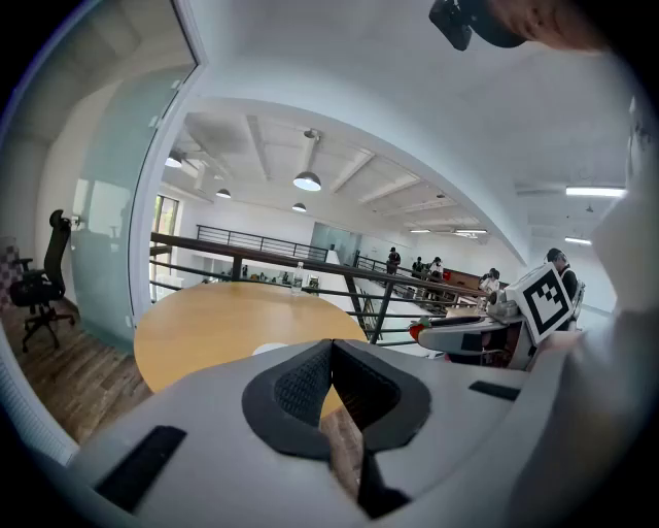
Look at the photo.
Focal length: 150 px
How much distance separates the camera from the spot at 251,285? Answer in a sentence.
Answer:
Seen from the camera, the spot at 251,285 lies at a depth of 101.2 centimetres.
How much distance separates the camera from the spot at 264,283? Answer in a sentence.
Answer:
Seen from the camera, the spot at 264,283 lies at a depth of 111.7 centimetres.
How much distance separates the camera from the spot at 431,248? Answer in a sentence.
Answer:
Seen from the camera, the spot at 431,248 lies at a depth of 640.6 centimetres.
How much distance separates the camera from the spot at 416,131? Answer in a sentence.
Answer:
Seen from the camera, the spot at 416,131 lies at a depth of 123.1 centimetres.
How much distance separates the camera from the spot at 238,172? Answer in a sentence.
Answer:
Seen from the camera, the spot at 238,172 lies at a depth of 511.1 centimetres.
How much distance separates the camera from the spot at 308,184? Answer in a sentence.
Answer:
Seen from the camera, the spot at 308,184 lies at a depth of 265.8 centimetres.
